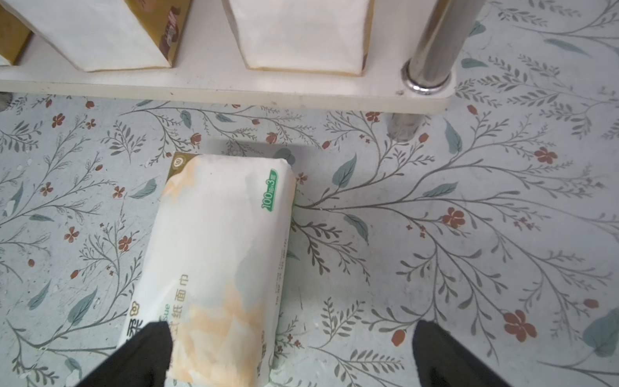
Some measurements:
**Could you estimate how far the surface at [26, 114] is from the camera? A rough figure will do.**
29 centimetres.

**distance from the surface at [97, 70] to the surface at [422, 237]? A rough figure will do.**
30 centimetres.

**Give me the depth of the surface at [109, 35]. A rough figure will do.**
17 centimetres.

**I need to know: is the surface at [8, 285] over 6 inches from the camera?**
Yes.

